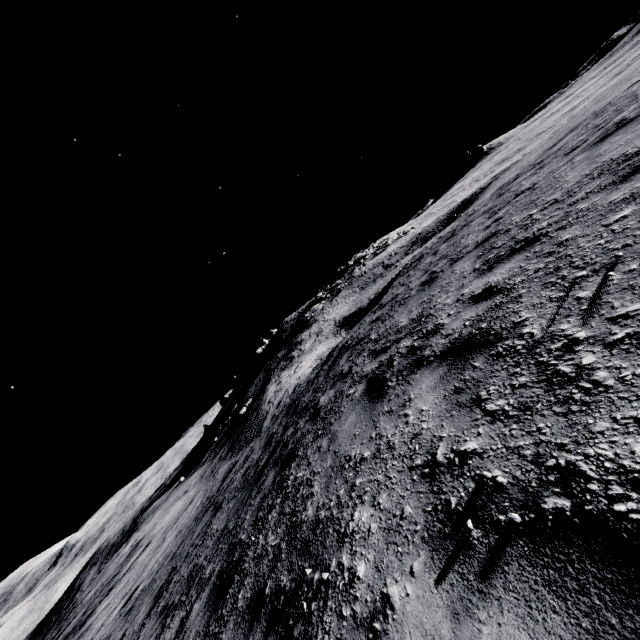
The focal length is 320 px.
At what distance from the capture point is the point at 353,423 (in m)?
4.22

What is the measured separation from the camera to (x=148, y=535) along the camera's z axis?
1752cm

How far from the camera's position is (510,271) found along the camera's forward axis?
407 centimetres

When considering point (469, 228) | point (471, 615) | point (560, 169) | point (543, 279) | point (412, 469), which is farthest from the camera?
point (469, 228)

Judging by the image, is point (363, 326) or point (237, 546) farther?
point (363, 326)

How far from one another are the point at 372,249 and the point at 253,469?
125 ft

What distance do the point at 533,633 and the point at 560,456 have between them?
2.46 ft

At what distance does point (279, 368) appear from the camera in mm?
28266

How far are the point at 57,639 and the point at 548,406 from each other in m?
20.1

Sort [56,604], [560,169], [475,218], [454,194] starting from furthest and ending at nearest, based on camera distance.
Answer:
[56,604] → [454,194] → [475,218] → [560,169]

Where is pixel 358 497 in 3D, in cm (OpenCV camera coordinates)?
(32, 150, 270)

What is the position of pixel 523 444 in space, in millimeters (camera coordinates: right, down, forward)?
(1145, 700, 1800)

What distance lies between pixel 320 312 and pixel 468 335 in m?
32.8

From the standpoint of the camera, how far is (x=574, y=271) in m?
2.84

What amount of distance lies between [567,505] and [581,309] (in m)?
1.56

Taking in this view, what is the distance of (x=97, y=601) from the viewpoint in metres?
12.9

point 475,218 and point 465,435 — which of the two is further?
point 475,218

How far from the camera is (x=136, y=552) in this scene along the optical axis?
15.7 meters

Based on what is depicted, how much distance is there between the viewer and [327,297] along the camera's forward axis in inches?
1556

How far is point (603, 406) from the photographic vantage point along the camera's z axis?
160 cm

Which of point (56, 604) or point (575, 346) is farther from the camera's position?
point (56, 604)

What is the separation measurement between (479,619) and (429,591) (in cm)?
30

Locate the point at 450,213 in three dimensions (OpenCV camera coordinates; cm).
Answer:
(1093, -892, 2681)
